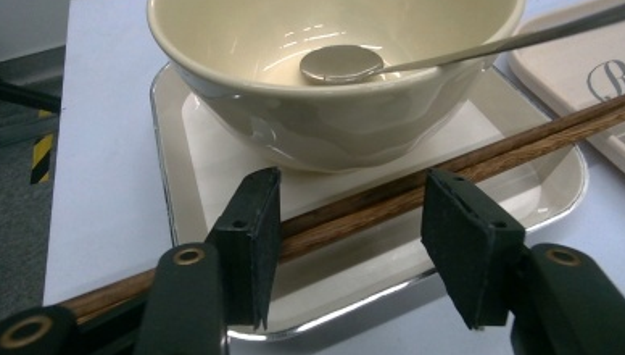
Prompt: depth of pixel 554,160
Report lengths in mm. Return JSON.
Response: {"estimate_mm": 135}

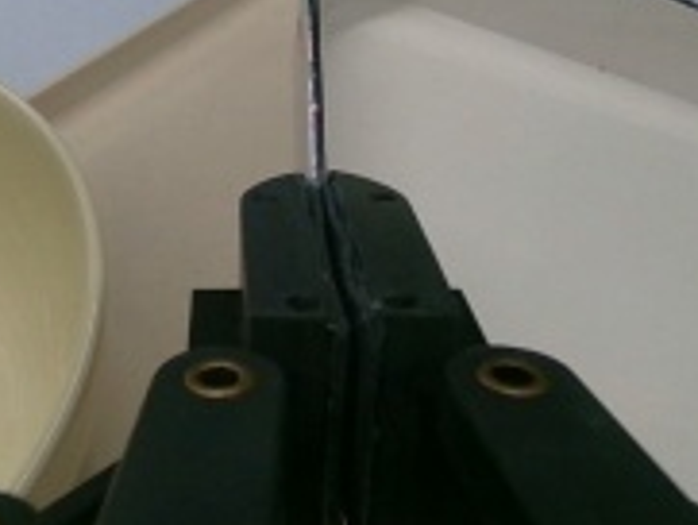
Prompt: depth of pixel 468,229
Report lengths in mm. Return JSON.
Response: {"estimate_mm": 197}

